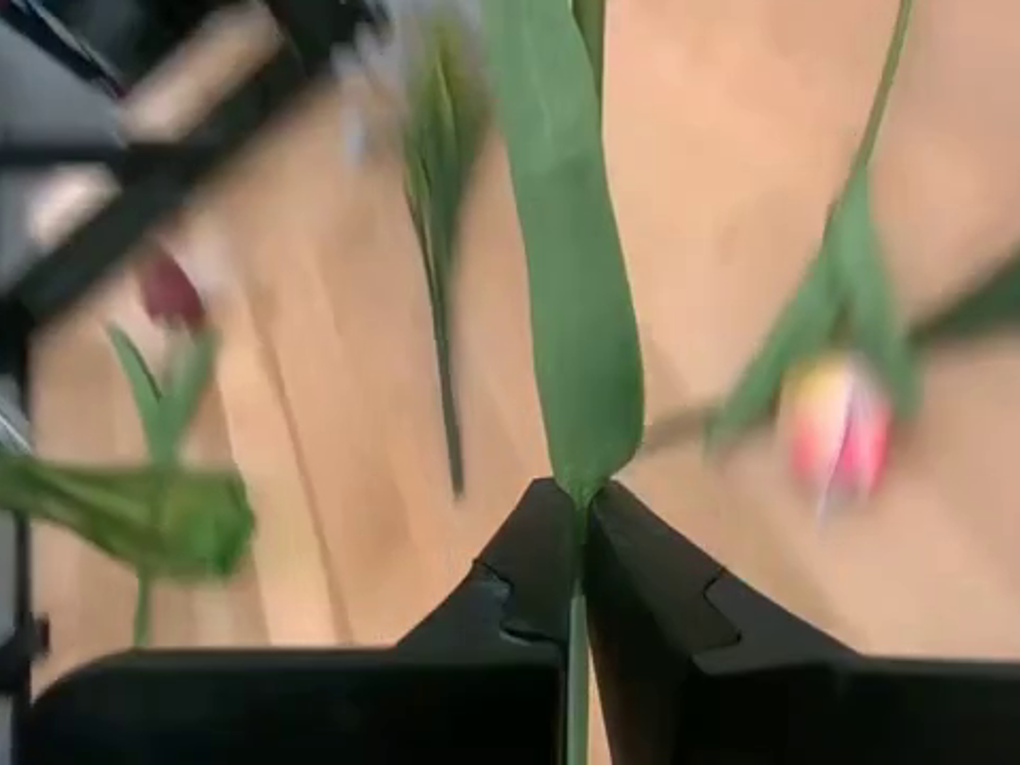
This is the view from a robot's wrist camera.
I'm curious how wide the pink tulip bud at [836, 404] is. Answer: I'd say 3.4 cm.
